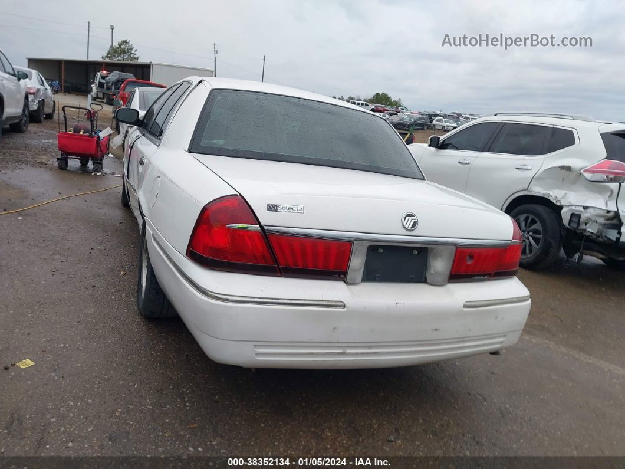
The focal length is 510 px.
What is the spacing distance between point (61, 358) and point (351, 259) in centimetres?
172

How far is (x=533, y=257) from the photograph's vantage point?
558 centimetres

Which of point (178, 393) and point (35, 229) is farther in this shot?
point (35, 229)

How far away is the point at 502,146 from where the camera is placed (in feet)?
20.7

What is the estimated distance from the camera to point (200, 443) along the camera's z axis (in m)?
2.24

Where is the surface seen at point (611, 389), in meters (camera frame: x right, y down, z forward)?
(1.90, 0.99, 3.26)

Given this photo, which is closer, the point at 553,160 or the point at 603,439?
the point at 603,439

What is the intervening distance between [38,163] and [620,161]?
27.7 ft

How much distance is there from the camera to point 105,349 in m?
2.95

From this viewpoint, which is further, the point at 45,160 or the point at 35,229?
the point at 45,160

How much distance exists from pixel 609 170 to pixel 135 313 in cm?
451

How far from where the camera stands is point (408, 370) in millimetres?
3156

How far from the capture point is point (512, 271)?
9.03 feet

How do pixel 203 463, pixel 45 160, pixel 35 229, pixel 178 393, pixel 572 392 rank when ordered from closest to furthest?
1. pixel 203 463
2. pixel 178 393
3. pixel 572 392
4. pixel 35 229
5. pixel 45 160

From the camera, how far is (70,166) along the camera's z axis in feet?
29.2

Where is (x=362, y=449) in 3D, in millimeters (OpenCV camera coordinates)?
(228, 982, 2348)

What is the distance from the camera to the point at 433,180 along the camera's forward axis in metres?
7.07

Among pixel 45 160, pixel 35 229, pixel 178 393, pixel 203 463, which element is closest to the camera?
pixel 203 463

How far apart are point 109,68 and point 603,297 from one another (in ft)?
164

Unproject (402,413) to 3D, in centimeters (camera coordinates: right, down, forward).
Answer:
(47, 94, 269)

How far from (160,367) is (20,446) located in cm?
82

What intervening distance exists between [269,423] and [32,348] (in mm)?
1440

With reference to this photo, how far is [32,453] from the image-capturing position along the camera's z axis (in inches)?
81.4
